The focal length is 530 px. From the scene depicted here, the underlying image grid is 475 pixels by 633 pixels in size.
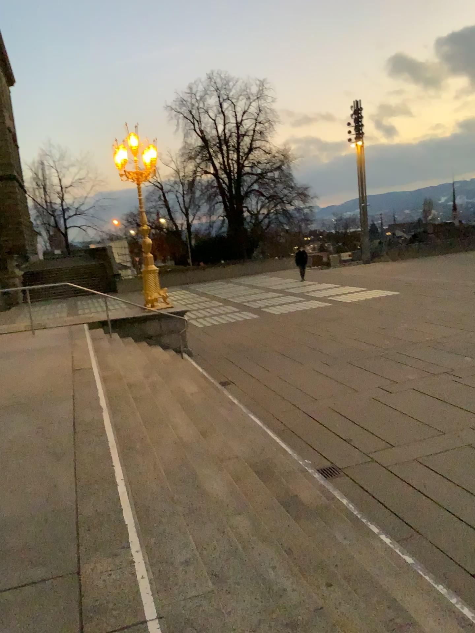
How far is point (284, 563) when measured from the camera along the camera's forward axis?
11.0 ft

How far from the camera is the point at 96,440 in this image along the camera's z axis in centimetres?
443

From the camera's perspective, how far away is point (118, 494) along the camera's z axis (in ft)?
11.5

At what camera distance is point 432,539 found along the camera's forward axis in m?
4.46

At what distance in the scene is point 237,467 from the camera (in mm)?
4887

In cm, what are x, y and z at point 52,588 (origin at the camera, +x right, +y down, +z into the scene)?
(-90, 136, 257)

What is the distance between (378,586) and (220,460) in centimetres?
186

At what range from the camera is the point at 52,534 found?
3.06 m

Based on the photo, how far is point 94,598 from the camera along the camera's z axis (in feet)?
8.12

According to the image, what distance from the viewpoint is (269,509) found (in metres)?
4.20

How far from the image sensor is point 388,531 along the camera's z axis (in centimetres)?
453

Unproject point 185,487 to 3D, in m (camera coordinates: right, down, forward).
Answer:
(-0.39, 1.36, 4.02)

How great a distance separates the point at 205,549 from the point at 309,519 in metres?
1.34

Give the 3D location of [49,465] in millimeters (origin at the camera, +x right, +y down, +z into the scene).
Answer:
(-1433, 1191, 4035)
